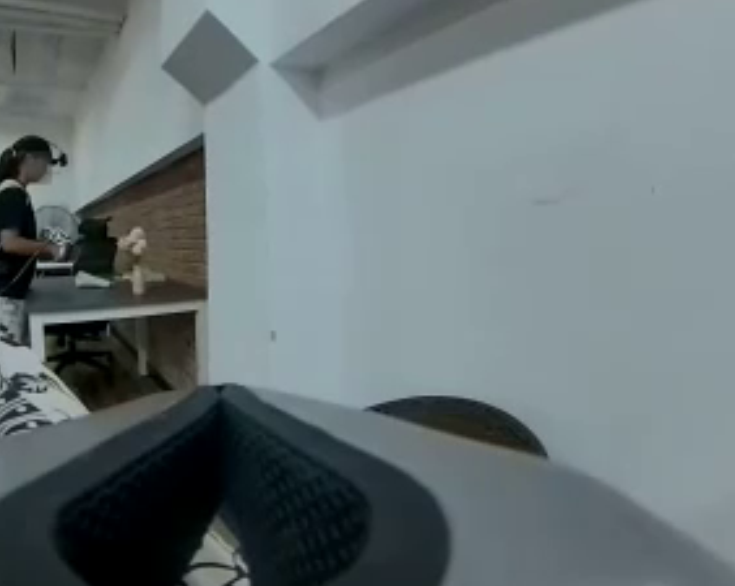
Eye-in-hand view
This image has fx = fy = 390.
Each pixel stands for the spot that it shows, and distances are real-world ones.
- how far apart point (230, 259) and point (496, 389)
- ~30.4 in
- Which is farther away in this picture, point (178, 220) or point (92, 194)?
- point (92, 194)
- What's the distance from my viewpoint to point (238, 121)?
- ~40.0 in
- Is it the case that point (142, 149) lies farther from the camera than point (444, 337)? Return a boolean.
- true
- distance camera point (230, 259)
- ~44.2 in
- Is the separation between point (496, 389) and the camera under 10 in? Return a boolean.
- false
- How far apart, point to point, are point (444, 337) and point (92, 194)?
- ~151.6 in
